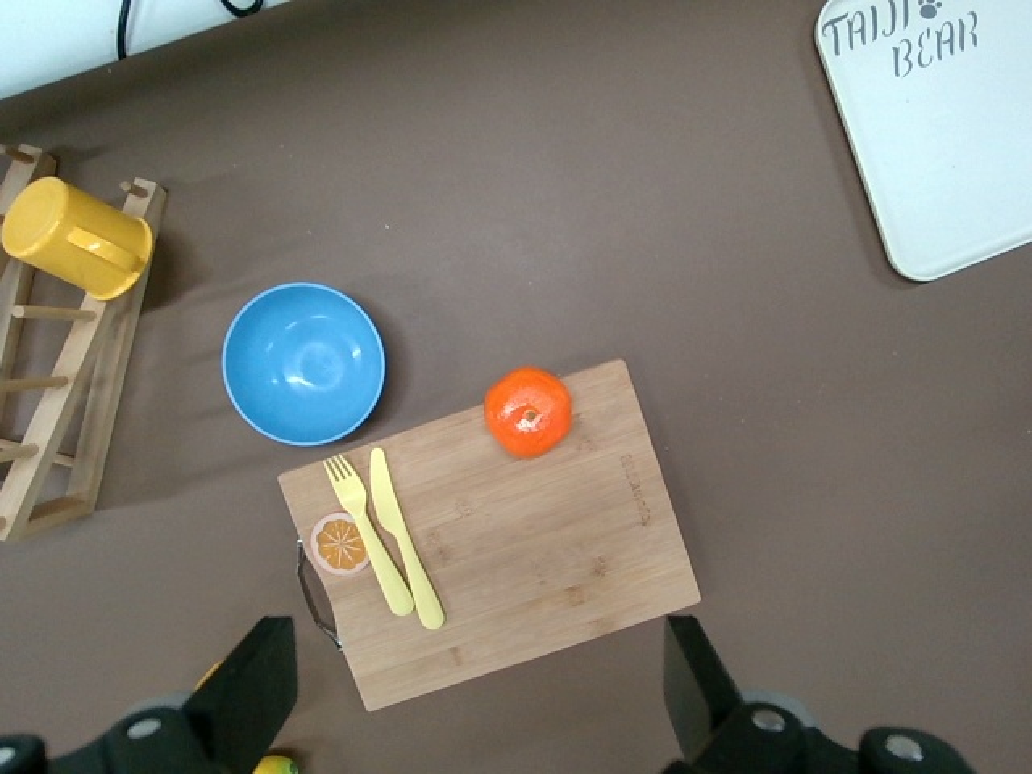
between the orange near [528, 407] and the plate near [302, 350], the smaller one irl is the orange.
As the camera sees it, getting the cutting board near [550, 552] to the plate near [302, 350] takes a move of 21.9cm to the left, 18.2cm up and 1.9cm back.
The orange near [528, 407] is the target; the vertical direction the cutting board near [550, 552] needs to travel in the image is up.
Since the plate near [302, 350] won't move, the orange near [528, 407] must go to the left in the image to meet it.
